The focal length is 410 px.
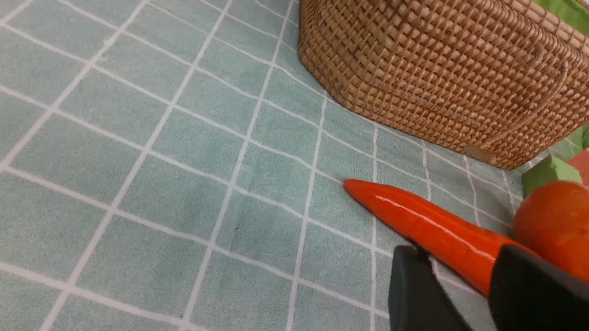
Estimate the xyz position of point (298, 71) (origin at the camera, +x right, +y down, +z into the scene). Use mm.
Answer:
(2, -78, 326)

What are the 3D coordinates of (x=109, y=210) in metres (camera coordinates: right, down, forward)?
(-0.084, 0.018, 0.187)

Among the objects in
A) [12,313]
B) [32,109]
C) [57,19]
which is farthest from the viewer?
[57,19]

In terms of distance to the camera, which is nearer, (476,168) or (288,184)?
(288,184)

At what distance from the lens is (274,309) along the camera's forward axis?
19.8 centimetres

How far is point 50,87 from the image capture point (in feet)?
0.686

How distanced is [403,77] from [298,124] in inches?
3.50

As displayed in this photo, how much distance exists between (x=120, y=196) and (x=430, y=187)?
8.76 inches

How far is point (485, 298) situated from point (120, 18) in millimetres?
298

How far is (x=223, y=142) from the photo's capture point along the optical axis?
24.4 cm

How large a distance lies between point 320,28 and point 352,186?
134 millimetres

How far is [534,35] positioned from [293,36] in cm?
18.0

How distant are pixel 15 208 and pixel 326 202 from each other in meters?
0.159

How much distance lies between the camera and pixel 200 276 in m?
0.190

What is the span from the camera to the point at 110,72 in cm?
23.4

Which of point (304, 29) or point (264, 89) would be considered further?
point (304, 29)

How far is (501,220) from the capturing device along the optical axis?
1.122ft

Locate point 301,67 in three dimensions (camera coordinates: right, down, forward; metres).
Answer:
(0.004, -0.083, 0.331)

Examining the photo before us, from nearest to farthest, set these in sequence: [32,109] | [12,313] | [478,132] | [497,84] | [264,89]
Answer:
[12,313], [32,109], [264,89], [497,84], [478,132]

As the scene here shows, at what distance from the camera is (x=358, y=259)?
0.242m

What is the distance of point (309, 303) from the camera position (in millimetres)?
209

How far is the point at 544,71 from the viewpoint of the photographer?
30.9 cm

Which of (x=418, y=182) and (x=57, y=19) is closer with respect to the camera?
(x=57, y=19)
